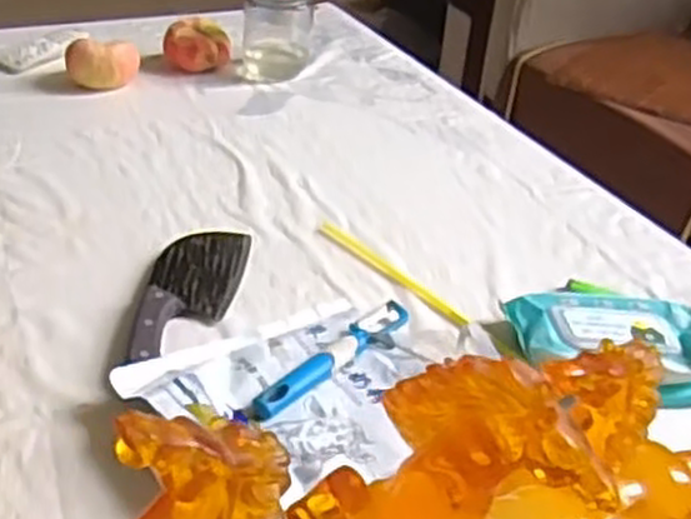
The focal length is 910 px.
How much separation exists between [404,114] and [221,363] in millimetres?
573

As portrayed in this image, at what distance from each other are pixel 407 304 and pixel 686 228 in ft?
2.835

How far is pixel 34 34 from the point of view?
4.203ft

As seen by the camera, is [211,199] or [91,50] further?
[91,50]

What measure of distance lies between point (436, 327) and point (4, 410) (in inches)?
14.23

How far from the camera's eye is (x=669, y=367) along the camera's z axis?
75.0 centimetres

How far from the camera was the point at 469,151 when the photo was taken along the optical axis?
1.111m

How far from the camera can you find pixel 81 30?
50.48 inches

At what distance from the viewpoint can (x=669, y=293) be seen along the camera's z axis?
2.923 ft

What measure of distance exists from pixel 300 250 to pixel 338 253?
36 millimetres

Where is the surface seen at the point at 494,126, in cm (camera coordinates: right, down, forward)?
(18.7, -17.0, 118.1)

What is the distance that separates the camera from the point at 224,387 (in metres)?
0.692

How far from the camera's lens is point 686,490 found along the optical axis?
1.260 feet

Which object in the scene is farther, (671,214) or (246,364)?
(671,214)

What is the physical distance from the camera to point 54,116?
108.9 cm

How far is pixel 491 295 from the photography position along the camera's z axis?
0.861 metres

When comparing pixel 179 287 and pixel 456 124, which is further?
pixel 456 124

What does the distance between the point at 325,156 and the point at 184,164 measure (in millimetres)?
166

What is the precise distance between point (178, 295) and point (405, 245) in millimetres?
245

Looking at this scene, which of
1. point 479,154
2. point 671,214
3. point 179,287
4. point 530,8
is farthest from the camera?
point 530,8

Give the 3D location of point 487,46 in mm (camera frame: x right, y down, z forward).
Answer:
(297, -448, 1935)

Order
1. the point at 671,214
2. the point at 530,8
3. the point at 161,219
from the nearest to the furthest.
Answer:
1. the point at 161,219
2. the point at 671,214
3. the point at 530,8

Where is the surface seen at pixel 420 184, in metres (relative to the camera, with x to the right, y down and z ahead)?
(0.082, -0.084, 1.030)
